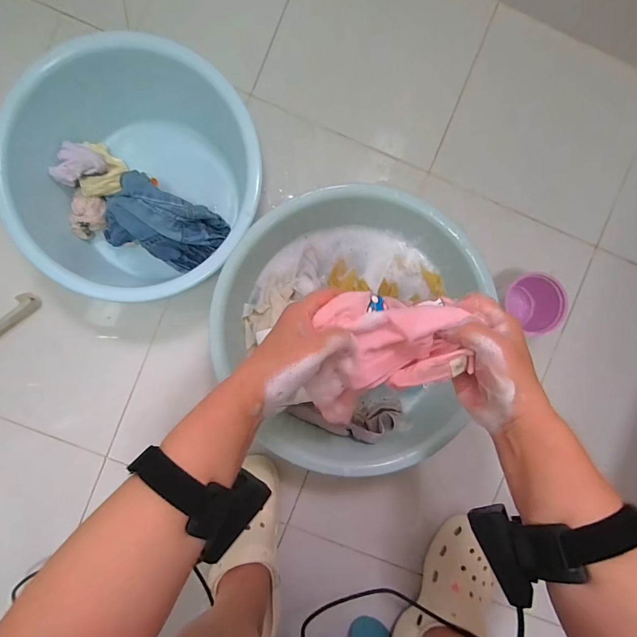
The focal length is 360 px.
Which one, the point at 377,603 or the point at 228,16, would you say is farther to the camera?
the point at 228,16

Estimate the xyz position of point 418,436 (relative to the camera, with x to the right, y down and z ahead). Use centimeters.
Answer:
(12.8, 15.5, 46.0)

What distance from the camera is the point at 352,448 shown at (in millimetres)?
459

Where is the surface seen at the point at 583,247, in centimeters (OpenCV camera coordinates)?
(42.1, -11.1, 59.9)

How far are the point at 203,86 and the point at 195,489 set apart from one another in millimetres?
465

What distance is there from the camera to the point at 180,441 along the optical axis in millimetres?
245

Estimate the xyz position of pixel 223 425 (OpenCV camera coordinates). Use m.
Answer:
(-0.070, 0.079, 0.254)

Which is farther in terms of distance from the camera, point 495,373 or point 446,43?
point 446,43

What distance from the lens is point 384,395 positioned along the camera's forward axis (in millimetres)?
509

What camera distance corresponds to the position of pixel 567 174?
609 millimetres

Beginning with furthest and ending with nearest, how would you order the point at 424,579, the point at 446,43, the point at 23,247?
the point at 446,43 → the point at 424,579 → the point at 23,247

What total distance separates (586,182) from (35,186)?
81.4cm

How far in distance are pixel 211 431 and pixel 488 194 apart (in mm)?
565

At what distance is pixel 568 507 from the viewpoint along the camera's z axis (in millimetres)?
249

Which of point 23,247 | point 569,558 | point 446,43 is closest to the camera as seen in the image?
point 569,558

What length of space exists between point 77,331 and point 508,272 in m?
0.69

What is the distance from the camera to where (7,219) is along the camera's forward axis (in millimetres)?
412

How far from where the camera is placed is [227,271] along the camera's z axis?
430 mm

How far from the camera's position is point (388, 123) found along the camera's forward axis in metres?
0.60

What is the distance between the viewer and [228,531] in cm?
27.9

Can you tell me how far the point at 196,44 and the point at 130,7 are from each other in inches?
4.23

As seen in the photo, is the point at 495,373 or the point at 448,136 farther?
the point at 448,136

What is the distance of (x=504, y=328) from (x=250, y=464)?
36.8 cm
